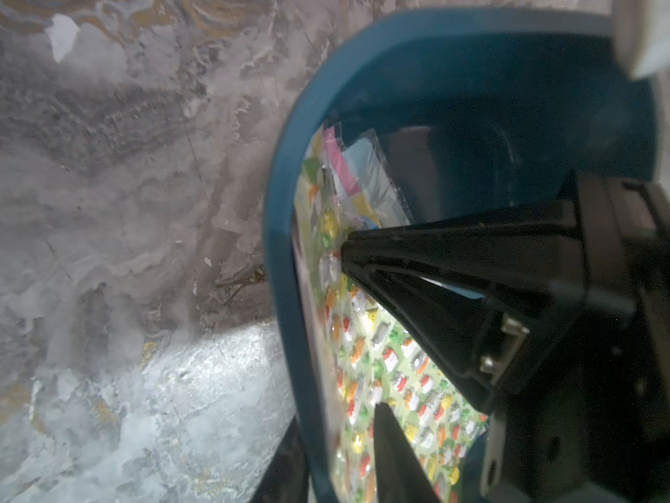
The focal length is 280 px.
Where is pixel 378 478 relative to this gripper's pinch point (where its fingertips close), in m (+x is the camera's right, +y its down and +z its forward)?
(0.009, 0.005, -0.020)

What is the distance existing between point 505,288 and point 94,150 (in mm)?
137

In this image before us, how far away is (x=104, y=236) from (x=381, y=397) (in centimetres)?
13.2

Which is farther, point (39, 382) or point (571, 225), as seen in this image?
point (39, 382)

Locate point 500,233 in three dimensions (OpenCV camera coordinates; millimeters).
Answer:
(51, -5, 85)

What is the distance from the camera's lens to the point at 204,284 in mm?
120

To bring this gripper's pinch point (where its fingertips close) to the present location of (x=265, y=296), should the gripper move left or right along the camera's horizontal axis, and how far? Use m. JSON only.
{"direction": "left", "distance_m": 0.035}

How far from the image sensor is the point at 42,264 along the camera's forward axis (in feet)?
0.328

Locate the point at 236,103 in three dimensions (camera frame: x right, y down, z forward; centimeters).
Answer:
(-3.8, -5.4, 11.2)

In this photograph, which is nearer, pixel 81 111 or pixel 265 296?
pixel 81 111

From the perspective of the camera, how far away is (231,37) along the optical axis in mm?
108

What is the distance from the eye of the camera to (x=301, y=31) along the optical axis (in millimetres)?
116

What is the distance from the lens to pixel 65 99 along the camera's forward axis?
9.5cm

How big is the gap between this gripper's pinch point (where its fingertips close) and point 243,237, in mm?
77

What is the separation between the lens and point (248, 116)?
0.376 feet

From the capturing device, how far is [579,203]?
0.273 ft

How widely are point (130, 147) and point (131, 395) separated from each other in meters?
0.092

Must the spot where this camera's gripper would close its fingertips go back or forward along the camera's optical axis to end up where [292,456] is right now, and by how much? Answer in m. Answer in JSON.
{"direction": "back", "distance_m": 0.024}

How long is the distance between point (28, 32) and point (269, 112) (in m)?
0.072

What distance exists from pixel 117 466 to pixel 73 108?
5.17 inches

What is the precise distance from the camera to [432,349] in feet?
0.320

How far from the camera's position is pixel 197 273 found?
0.118 m

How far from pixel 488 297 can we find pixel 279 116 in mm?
101

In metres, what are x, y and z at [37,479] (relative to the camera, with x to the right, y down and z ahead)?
(-0.115, 0.083, 0.110)
